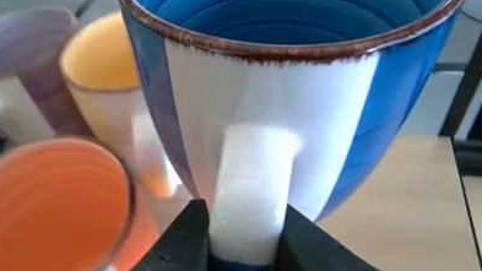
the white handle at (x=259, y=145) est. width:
16 mm
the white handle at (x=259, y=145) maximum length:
31 mm
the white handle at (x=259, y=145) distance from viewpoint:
90 mm
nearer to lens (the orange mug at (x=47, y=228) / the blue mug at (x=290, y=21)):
the blue mug
